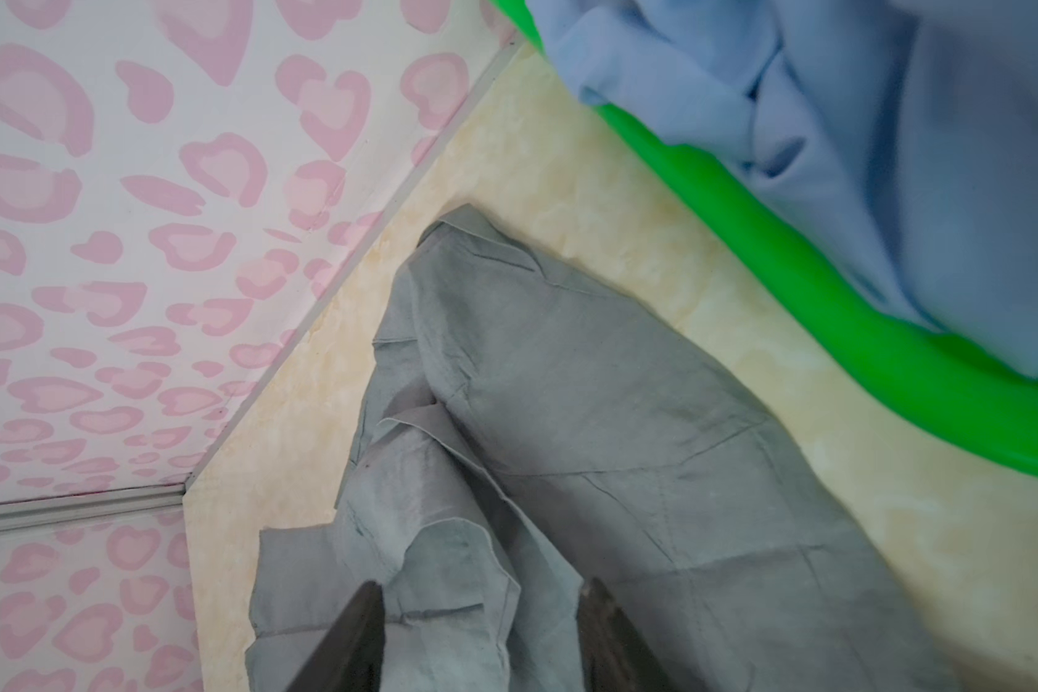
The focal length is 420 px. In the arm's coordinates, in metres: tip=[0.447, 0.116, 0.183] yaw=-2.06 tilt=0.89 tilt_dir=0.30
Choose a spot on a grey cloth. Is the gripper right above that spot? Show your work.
Grey cloth: at (563, 449)
Spot straight below the gripper: (680, 497)
Gap right in the image ≈ -0.069 m
Gap up in the image ≈ 0.021 m
Image right, in the arm's axes = (cos(yaw), sin(yaw)) = (cos(-2.06), sin(-2.06)) = (-0.470, -0.883)
Image up, in the arm's axes = (-sin(yaw), cos(yaw)) = (0.883, -0.470)
Move = gap right × image right + gap up × image up = -0.069 × (-0.470, -0.883) + 0.021 × (0.883, -0.470) = (0.051, 0.051) m
Target = tip + move = (0.447, 0.116) + (0.051, 0.051) = (0.498, 0.167) m
Distance to move = √(0.051² + 0.051²) = 0.072 m
Lined up (within 0.02 m)? 0.072 ≥ 0.02, so no
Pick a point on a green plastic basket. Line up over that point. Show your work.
Green plastic basket: at (933, 377)
Spot straight below the gripper: (680, 497)
Gap right in the image ≈ 0.085 m
Gap up in the image ≈ 0.049 m
Image right, in the arm's axes = (cos(yaw), sin(yaw)) = (cos(-2.06), sin(-2.06)) = (-0.470, -0.883)
Image up, in the arm's axes = (-sin(yaw), cos(yaw)) = (0.883, -0.470)
Move = gap right × image right + gap up × image up = 0.085 × (-0.470, -0.883) + 0.049 × (0.883, -0.470) = (0.003, -0.098) m
Target = tip + move = (0.447, 0.116) + (0.003, -0.098) = (0.450, 0.018) m
Distance to move = √(0.003² + (-0.098)²) = 0.098 m
Already lined up (within 0.02 m)? 0.098 ≥ 0.02, so no
